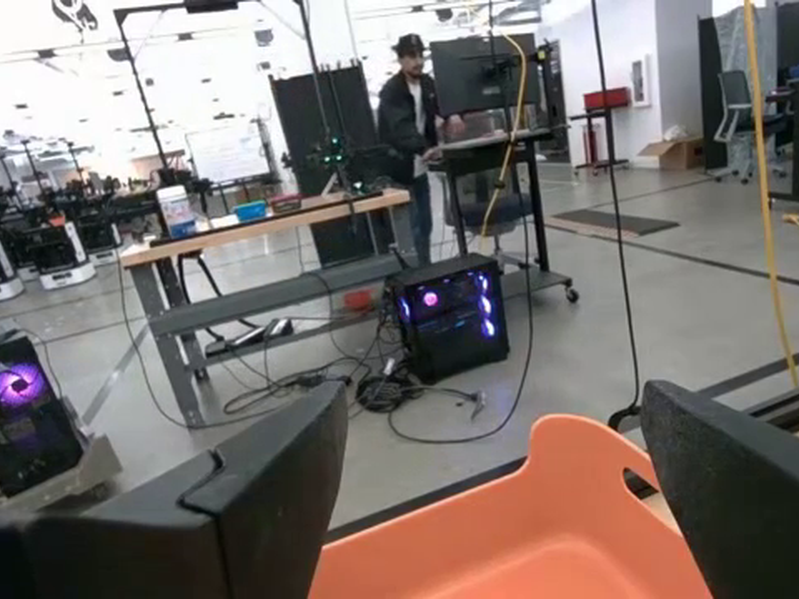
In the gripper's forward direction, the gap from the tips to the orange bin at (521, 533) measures 15.9 cm.
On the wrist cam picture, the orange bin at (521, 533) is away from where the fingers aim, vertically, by 18.2 cm down.
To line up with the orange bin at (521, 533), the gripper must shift right.
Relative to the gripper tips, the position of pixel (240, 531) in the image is lower.
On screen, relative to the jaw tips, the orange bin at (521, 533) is lower.
